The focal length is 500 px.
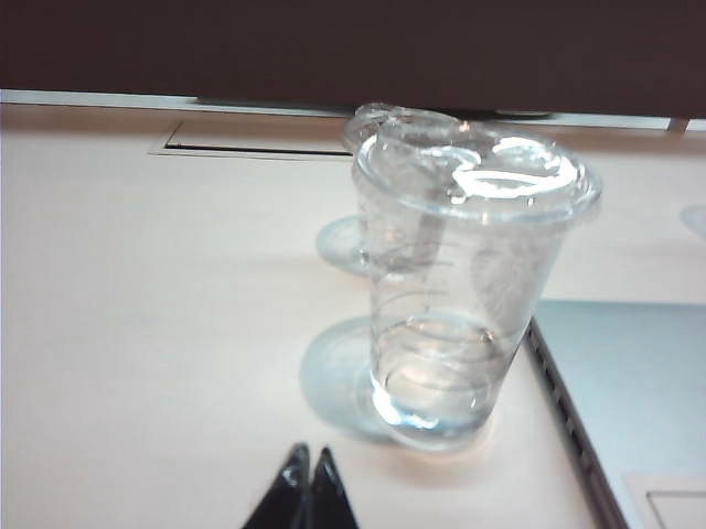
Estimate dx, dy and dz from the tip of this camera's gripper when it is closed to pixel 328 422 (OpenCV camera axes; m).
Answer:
(-0.009, 0.046, 0.173)

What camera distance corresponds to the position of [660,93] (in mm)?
686

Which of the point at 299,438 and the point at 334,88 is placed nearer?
the point at 299,438

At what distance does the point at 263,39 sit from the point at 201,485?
0.538 metres

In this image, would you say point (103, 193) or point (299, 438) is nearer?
point (299, 438)

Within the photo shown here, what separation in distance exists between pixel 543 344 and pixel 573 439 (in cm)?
5.8

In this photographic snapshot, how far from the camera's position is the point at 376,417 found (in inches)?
10.75

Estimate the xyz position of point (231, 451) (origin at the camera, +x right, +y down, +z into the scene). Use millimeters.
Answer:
(-65, 93, 251)

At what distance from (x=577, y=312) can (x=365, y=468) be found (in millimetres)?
173

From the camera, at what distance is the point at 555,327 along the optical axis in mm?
310

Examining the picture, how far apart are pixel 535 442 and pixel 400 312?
4.60 inches

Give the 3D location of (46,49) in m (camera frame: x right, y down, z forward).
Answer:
(-0.382, -0.263, 0.607)

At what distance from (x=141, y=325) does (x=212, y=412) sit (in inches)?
3.55

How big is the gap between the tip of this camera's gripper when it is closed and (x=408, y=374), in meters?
0.140

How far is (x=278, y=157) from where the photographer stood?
1.851 feet

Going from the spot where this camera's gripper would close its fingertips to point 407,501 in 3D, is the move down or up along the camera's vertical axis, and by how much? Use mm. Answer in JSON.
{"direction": "down", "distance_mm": 72}

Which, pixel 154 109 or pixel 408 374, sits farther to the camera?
pixel 154 109

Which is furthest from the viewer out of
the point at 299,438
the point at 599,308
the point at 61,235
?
the point at 61,235

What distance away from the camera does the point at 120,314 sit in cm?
33.0

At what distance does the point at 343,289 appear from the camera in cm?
36.7

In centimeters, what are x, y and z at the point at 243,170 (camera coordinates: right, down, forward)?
(-12.6, -10.1, 53.0)

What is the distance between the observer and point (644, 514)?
21.2cm

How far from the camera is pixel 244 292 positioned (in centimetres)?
35.7

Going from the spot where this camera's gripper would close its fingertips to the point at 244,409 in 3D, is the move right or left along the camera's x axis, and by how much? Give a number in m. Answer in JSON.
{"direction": "left", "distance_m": 0.055}

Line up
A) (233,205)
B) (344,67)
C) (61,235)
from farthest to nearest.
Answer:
(344,67) > (233,205) > (61,235)

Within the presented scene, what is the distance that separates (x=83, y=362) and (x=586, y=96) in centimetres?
67.2

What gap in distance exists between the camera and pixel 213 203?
0.464 meters
